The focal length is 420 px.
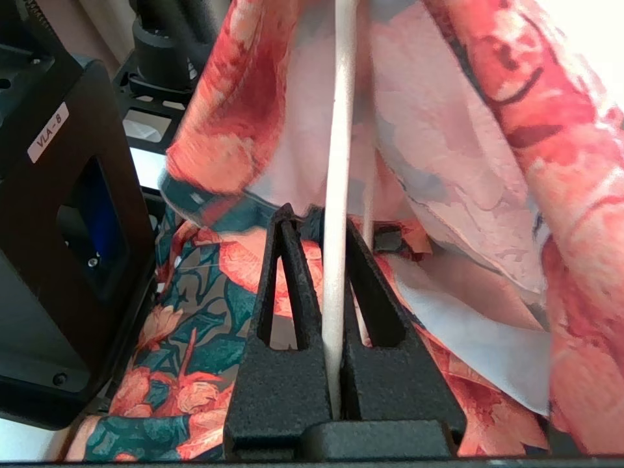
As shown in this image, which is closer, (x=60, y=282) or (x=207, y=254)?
(x=60, y=282)

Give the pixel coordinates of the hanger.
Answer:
(340, 163)

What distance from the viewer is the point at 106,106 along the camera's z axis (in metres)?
0.286

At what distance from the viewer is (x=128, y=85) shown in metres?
0.579

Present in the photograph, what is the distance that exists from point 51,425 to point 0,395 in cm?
5.7

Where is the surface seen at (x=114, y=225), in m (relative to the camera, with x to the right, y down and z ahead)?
(-0.174, -0.007, 0.358)

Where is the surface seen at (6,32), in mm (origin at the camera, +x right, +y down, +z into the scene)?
(-169, -111, 219)

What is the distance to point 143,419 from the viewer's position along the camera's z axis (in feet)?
0.955

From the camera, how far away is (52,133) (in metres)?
0.230

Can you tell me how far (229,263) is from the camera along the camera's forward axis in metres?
0.375

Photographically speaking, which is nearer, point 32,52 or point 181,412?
point 32,52

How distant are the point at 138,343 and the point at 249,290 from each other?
4.68 inches

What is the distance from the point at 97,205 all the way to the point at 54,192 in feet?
0.317

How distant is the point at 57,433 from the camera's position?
1.069 feet

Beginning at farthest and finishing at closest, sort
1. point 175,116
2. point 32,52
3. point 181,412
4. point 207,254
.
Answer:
point 175,116, point 207,254, point 181,412, point 32,52

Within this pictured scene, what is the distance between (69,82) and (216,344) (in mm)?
213

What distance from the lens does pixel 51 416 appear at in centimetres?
33.4

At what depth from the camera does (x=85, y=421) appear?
0.340 meters
